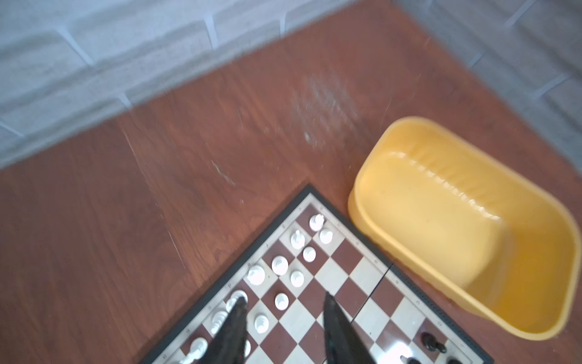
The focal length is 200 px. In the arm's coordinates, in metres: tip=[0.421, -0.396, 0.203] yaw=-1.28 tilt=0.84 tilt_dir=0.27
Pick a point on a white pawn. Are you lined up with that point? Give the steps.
White pawn: at (281, 301)
Spot straight below the gripper: (280, 288)
Error right in the picture ≈ 0.000 m
Error up in the picture ≈ -0.014 m
Picture right, in the arm's axes = (cos(yaw), sin(yaw)) = (cos(-1.28), sin(-1.28)) = (0.287, -0.958)
Picture up, in the arm's axes = (-sin(yaw), cos(yaw)) = (0.958, 0.287)
Move = error right · picture right + error up · picture up = 0.000 · (0.287, -0.958) + (-0.014) · (0.958, 0.287) = (-0.013, -0.004) m
New position = tip + move = (0.421, -0.396) + (-0.013, -0.004) = (0.408, -0.400) m
Distance to move = √((-0.013)² + (-0.004)²) = 0.014 m
Lined up (within 0.02 m)? 0.014 < 0.02, so yes
